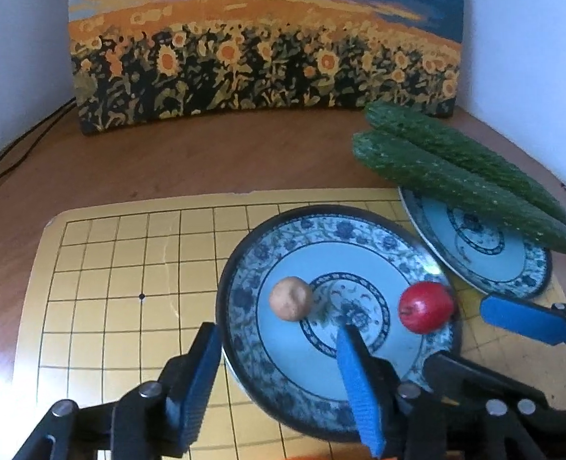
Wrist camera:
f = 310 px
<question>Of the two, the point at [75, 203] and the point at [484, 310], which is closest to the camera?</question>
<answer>The point at [484, 310].</answer>
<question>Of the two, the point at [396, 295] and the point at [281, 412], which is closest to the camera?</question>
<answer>The point at [281, 412].</answer>
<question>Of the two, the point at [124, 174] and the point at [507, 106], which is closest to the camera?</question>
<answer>The point at [124, 174].</answer>
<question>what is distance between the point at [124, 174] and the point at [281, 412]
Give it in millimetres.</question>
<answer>218 millimetres.</answer>
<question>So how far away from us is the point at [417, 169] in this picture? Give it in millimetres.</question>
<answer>196 millimetres.</answer>
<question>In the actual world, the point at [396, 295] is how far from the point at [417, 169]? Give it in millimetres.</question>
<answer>88 millimetres.</answer>
